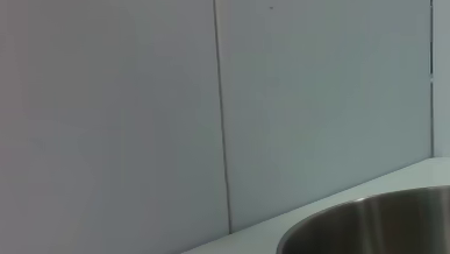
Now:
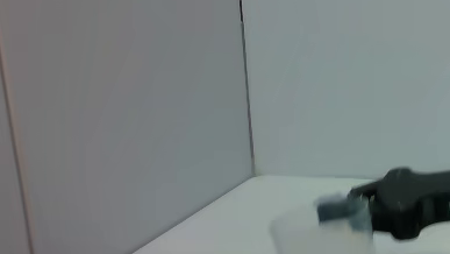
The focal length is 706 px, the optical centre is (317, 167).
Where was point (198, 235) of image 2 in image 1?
hidden
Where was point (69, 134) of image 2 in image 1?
[267, 87]
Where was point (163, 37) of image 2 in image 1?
[355, 16]
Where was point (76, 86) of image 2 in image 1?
[276, 47]
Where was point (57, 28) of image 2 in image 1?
out of view
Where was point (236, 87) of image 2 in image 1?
[420, 73]
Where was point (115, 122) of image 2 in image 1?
[307, 84]
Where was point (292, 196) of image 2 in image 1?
out of view
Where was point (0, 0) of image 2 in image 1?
out of view
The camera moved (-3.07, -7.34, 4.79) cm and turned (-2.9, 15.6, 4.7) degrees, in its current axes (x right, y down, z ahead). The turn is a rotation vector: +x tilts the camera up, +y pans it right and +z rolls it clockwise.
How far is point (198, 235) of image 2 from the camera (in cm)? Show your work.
Match in image 1: hidden, so can't triangulate
Estimated depth ≈ 72.5 cm
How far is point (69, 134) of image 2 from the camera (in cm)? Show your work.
Match in image 1: (267, 87)
Lens distortion: small
With the camera's turn undone = (267, 87) rotated by (2.9, -15.6, -4.7) degrees = (55, 57)
Parallax in y = 57 − 134 = -77 px
Pixels from centre = 57 − 167 = -110 px
Depth = (focal length × move down − pixels from centre × move ahead) / parallax = (706 × (-7.34) − (-110) × 4.79) / (-77) = (-5182.04 − (-526.9)) / (-77) = -4655.14 / (-77) = 60.5 cm
